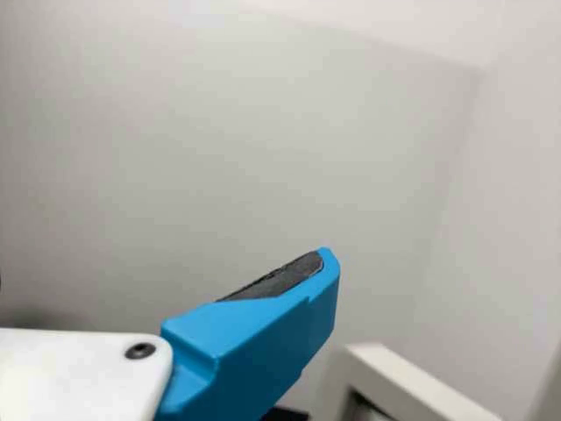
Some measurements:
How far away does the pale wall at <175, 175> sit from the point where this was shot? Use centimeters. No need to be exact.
75
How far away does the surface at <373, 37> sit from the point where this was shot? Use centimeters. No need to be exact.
74
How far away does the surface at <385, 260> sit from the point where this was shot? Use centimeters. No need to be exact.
79
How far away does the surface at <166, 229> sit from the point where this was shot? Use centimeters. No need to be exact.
76
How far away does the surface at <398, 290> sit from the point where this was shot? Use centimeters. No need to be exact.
80
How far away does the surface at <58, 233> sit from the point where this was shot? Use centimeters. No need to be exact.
75
